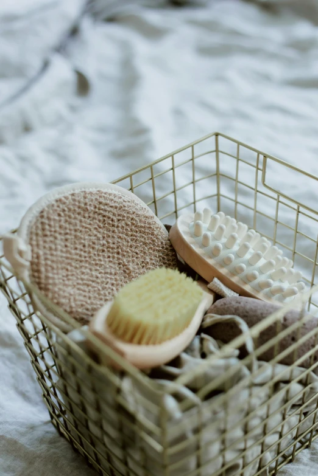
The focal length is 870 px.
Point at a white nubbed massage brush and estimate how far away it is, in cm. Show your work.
Location: (235, 256)
Endpoints: (174, 224), (302, 291)
Apparent size = √((302 - 174)² + (291 - 224)²) = 144 px
Physical size ≈ 11.5 cm
Distance from the camera = focal length · physical size / apparent size = 870 · 11.5 / 144 = 69.5 cm
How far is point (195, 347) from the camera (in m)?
0.63
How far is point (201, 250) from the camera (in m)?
0.70
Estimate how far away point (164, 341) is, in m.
0.60
